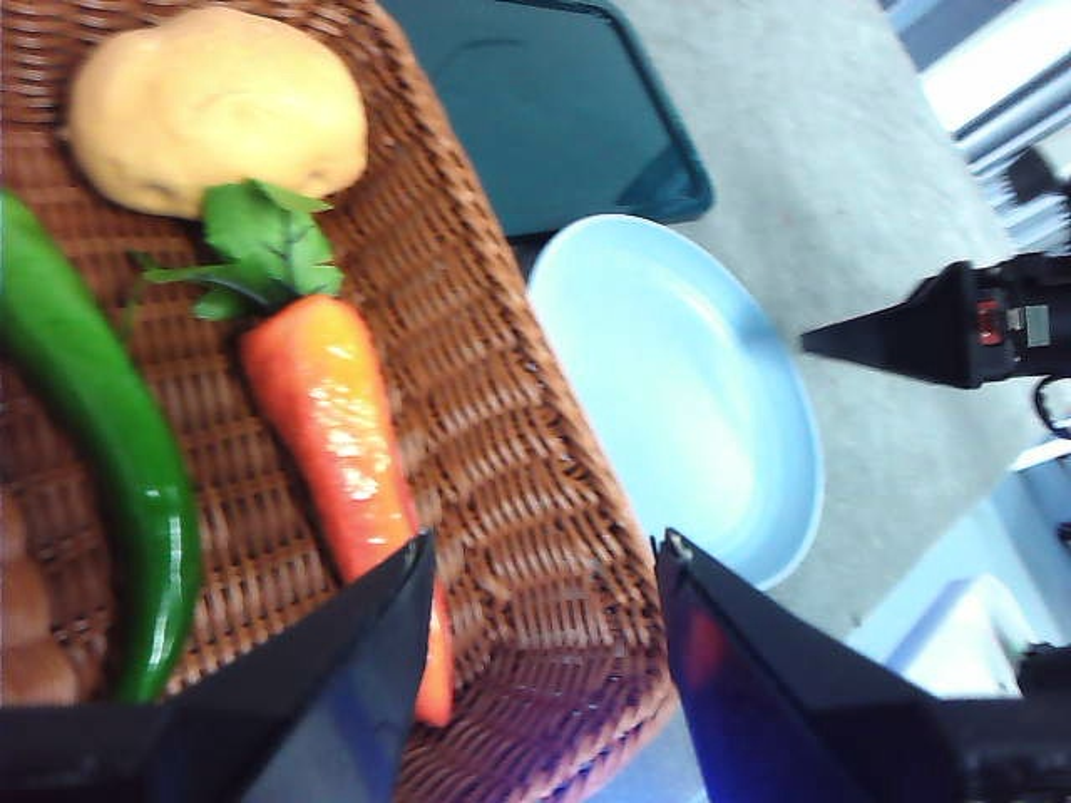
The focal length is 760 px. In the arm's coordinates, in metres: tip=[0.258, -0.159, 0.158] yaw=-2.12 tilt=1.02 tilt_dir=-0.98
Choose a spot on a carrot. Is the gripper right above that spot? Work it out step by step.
Carrot: at (343, 462)
Spot straight below the gripper: (291, 685)
Offset right in the picture ≈ -0.005 m, ignoring height (the point only appears right of the landing spot because of the viewpoint)
Offset up in the picture ≈ 0.060 m
Picture right, in the arm's axes = (cos(yaw), sin(yaw)) = (cos(-2.12), sin(-2.12)) = (-0.522, -0.853)
Picture up, in the arm's axes = (-sin(yaw), cos(yaw)) = (0.853, -0.522)
Move = offset right · picture right + offset up · picture up = -0.005 · (-0.522, -0.853) + 0.060 · (0.853, -0.522) = (0.054, -0.027) m
Goal = tip + move = (0.258, -0.159) + (0.054, -0.027) = (0.312, -0.186) m
Length of the move = √(0.054² + (-0.027)²) = 0.060 m
Lined up (within 0.02 m)? 0.060 ≥ 0.02, so no
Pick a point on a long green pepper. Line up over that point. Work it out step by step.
Long green pepper: at (99, 435)
Spot straight below the gripper: (291, 685)
Offset right in the picture ≈ -0.070 m
Offset up in the picture ≈ 0.052 m
Picture right, in the arm's axes = (cos(yaw), sin(yaw)) = (cos(-2.12), sin(-2.12)) = (-0.522, -0.853)
Picture up, in the arm's axes = (-sin(yaw), cos(yaw)) = (0.853, -0.522)
Move = offset right · picture right + offset up · picture up = -0.070 · (-0.522, -0.853) + 0.052 · (0.853, -0.522) = (0.081, 0.033) m
Goal = tip + move = (0.258, -0.159) + (0.081, 0.033) = (0.339, -0.126) m
Length of the move = √(0.081² + 0.033²) = 0.087 m
Lined up to begin with (within 0.02 m)? 0.087 ≥ 0.02, so no
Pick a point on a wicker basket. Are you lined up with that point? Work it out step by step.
Wicker basket: at (502, 485)
Spot straight below the gripper: (291, 685)
Offset right in the picture ≈ 0.057 m
Offset up in the picture ≈ 0.070 m
Picture right, in the arm's axes = (cos(yaw), sin(yaw)) = (cos(-2.12), sin(-2.12)) = (-0.522, -0.853)
Picture up, in the arm's axes = (-sin(yaw), cos(yaw)) = (0.853, -0.522)
Move = offset right · picture right + offset up · picture up = 0.057 · (-0.522, -0.853) + 0.070 · (0.853, -0.522) = (0.030, -0.085) m
Goal = tip + move = (0.258, -0.159) + (0.030, -0.085) = (0.288, -0.244) m
Length of the move = √(0.030² + (-0.085)²) = 0.090 m
Lined up (within 0.02 m)? 0.090 ≥ 0.02, so no
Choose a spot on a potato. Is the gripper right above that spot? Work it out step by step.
Potato: at (215, 102)
Spot straight below the gripper: (291, 685)
Offset right in the picture ≈ -0.069 m
Offset up in the picture ≈ 0.150 m
Picture right, in the arm's axes = (cos(yaw), sin(yaw)) = (cos(-2.12), sin(-2.12)) = (-0.522, -0.853)
Picture up, in the arm's axes = (-sin(yaw), cos(yaw)) = (0.853, -0.522)
Move = offset right · picture right + offset up · picture up = -0.069 · (-0.522, -0.853) + 0.150 · (0.853, -0.522) = (0.164, -0.019) m
Goal = tip + move = (0.258, -0.159) + (0.164, -0.019) = (0.422, -0.178) m
Length of the move = √(0.164² + (-0.019)²) = 0.165 m
Lined up (within 0.02 m)? 0.165 ≥ 0.02, so no
